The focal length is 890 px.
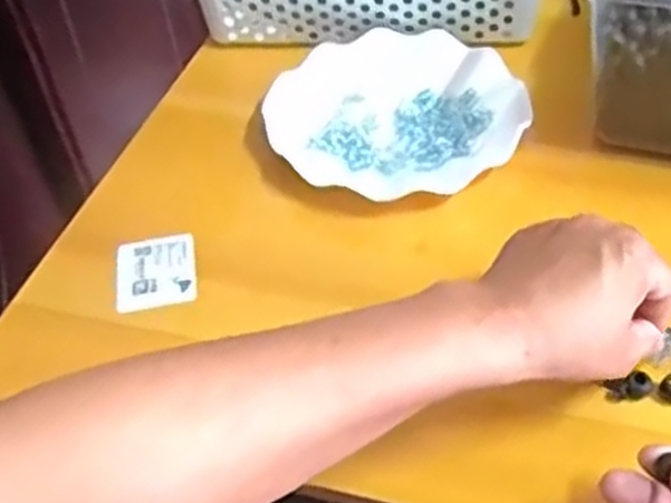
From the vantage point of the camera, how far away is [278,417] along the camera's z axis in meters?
0.364

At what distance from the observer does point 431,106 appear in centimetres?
66.6

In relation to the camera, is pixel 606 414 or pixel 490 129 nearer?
pixel 606 414

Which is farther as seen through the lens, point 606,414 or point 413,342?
point 606,414

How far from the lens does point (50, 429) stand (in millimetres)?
333

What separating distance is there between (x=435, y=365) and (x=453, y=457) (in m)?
0.105

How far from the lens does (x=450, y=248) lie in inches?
23.56

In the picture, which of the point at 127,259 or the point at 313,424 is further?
the point at 127,259

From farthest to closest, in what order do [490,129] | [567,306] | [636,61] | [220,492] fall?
[490,129] > [636,61] > [567,306] > [220,492]

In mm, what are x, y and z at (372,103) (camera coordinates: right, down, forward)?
(29, -114, 683)

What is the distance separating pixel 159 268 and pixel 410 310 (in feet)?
0.780

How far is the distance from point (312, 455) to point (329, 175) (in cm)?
27.7

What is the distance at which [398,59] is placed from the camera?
705 millimetres

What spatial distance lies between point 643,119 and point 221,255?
0.300m

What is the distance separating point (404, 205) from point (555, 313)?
0.677 feet

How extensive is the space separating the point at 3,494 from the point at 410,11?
50.3 cm

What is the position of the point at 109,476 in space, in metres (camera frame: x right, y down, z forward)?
(-0.082, 0.083, 0.336)

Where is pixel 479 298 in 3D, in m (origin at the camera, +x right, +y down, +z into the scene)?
(0.069, 0.022, 0.419)

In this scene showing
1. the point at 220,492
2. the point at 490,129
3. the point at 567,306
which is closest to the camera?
the point at 220,492

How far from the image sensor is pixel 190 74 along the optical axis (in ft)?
2.404

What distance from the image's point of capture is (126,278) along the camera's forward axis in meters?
0.589

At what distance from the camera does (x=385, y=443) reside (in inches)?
18.77

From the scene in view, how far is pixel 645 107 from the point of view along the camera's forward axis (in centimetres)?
58.5
